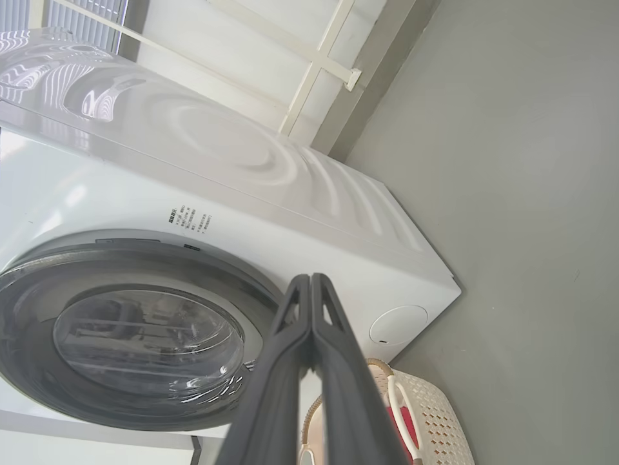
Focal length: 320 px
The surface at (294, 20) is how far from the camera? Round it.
119 cm
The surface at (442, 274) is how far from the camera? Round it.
57 cm
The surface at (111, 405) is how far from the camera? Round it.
55 cm
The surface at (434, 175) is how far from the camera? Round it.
79 cm
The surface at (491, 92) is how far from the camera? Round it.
71 cm
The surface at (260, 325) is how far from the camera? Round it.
45 cm
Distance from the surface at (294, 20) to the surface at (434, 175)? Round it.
82 cm
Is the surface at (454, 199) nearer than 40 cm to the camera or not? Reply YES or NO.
NO
